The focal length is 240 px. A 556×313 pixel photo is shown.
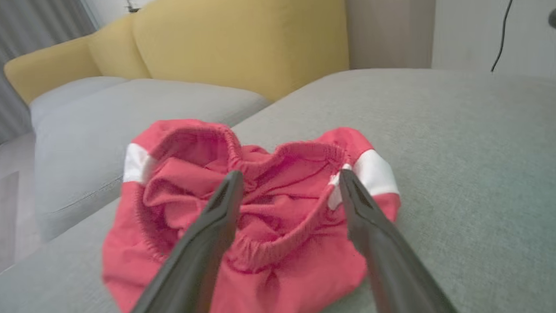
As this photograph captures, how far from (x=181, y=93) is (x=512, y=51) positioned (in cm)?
106.1

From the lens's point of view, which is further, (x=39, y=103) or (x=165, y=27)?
(x=39, y=103)

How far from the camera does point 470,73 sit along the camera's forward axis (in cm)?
39.7

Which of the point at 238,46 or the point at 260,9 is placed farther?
the point at 238,46

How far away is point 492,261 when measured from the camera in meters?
0.146

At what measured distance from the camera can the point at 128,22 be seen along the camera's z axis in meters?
1.355

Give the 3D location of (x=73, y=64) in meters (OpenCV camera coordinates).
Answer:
(-1.760, -0.792, 2.129)

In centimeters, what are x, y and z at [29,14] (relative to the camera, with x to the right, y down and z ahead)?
(-252.1, -144.1, 243.6)

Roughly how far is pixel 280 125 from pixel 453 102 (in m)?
0.238

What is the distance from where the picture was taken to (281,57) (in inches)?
26.20

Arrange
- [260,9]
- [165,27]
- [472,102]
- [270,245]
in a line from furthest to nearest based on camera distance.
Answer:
[165,27], [260,9], [472,102], [270,245]

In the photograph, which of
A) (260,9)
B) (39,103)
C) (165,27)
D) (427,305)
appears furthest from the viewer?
(39,103)

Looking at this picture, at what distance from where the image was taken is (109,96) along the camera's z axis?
3.361ft

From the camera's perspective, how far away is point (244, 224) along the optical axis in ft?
0.510

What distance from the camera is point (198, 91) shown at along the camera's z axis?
765 millimetres

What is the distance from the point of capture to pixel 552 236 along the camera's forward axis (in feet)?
0.496

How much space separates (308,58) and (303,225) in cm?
63.4

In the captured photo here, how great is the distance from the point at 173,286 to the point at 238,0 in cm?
75.3

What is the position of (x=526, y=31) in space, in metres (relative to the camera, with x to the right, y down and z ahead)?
(0.749, -0.379, 0.660)

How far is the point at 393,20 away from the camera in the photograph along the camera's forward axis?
0.703 meters

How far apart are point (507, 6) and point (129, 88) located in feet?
4.670

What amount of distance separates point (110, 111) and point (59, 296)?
0.723 meters

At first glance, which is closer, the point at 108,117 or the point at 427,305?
the point at 427,305
